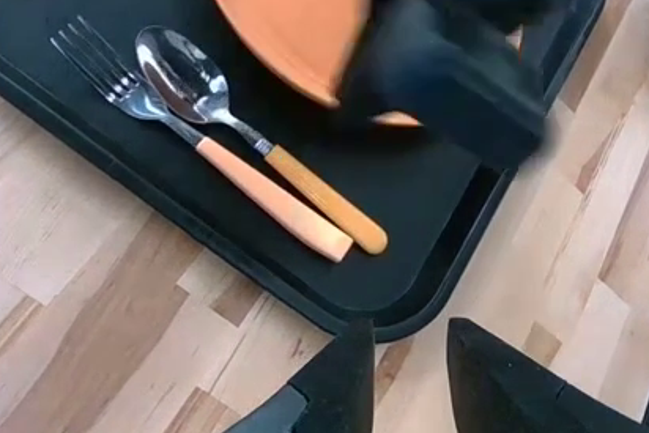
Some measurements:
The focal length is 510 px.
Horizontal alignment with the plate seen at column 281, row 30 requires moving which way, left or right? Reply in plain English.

For alignment with the plate seen at column 281, row 30, the direction of travel is left.

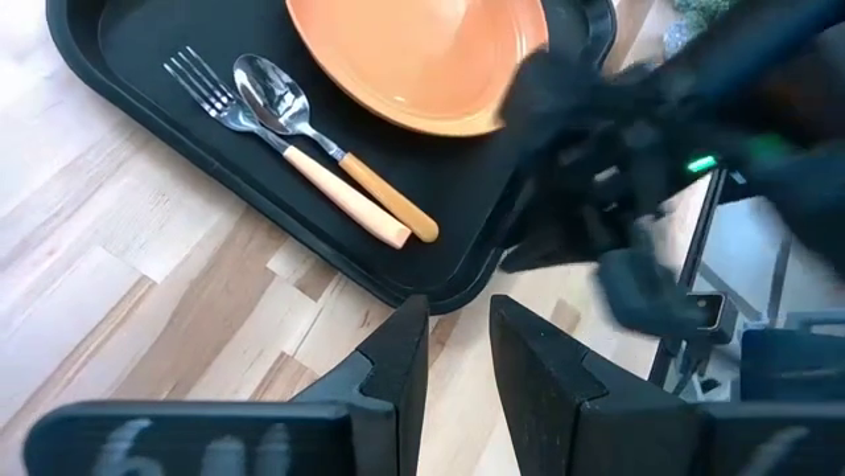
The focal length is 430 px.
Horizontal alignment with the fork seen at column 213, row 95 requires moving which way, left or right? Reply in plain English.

For alignment with the fork seen at column 213, row 95, the direction of travel is left.

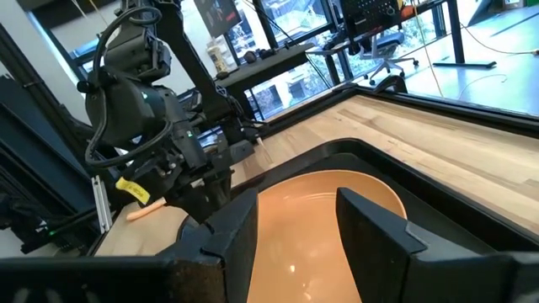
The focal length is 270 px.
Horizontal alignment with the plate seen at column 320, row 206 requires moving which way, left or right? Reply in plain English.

For alignment with the plate seen at column 320, row 206, the direction of travel is right.

